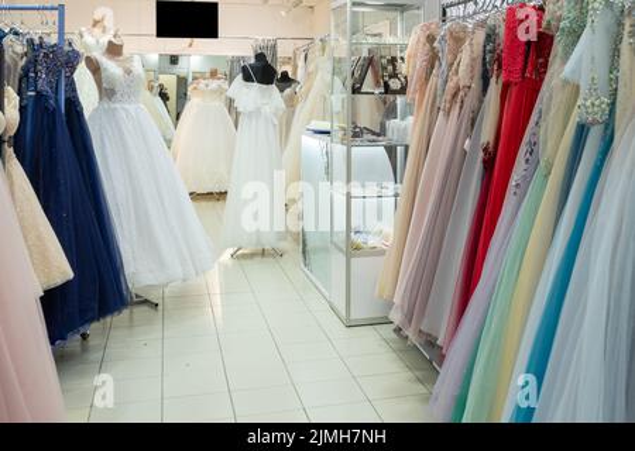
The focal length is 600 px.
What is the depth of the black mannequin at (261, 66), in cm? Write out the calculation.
Edges: (241, 71), (276, 71)
True span ≈ 30.6 cm
Apparent span = 276 − 241 = 35 px
Distance from the camera = focal length × true span ÷ apparent span = 600 × 30.6 ÷ 35 = 524.6 cm
